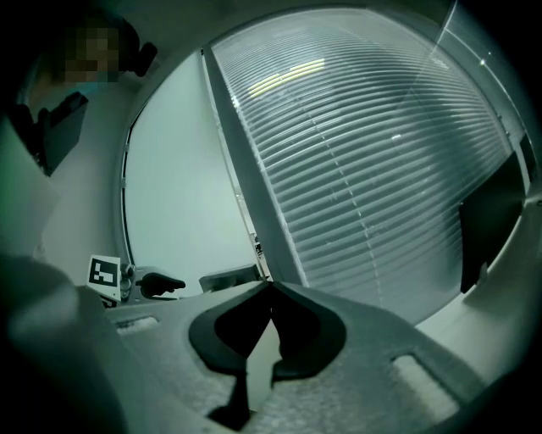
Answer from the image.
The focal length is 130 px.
Of the two, the surface at (294, 262) and the surface at (224, 121), the one nearest the camera is the surface at (294, 262).
The surface at (291, 215) is at a depth of 0.255 m.
The distance from the camera to the surface at (295, 186) is 0.254 m.
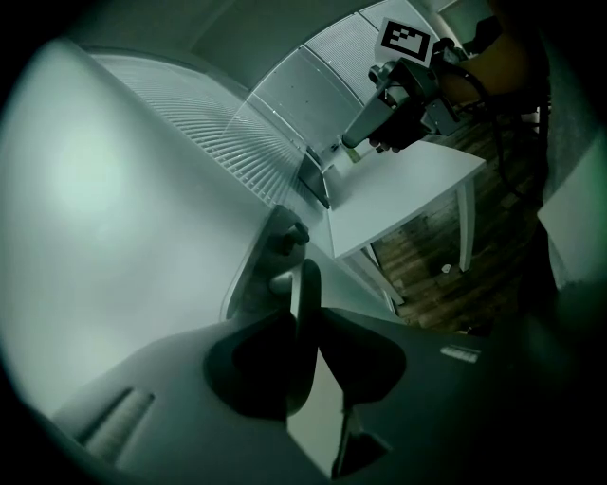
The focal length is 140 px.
Of the two, the surface at (262, 216) and the surface at (247, 129), the one nearest the camera is the surface at (262, 216).
The surface at (398, 232) is at a depth of 1.142 m.
The distance from the camera to the surface at (385, 190) is 0.504 m.
